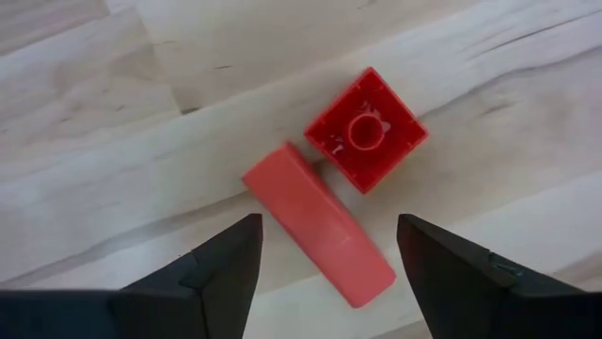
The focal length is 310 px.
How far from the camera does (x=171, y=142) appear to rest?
12.5 centimetres

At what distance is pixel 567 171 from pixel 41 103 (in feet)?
0.743

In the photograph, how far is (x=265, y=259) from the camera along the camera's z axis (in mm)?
139

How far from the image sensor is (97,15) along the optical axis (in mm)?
113

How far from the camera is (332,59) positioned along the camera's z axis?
12.1 centimetres

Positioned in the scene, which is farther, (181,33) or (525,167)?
(525,167)

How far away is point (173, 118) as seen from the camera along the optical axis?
12.3 centimetres

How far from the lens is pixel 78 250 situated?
13.3cm

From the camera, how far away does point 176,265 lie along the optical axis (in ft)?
0.224

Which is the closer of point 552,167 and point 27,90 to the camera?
point 27,90

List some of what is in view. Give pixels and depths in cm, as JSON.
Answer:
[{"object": "salmon-pink long bar block", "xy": [318, 223], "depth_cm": 12.1}]

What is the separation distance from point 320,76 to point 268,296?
0.102 m

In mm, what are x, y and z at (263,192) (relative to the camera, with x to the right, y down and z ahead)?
(-15, 8, 117)

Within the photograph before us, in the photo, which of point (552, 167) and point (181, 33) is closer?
point (181, 33)

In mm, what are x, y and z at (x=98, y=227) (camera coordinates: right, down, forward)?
(-89, 24, 131)

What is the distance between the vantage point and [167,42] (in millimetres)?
116

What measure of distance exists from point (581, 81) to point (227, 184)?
6.22 inches

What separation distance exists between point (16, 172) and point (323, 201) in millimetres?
126
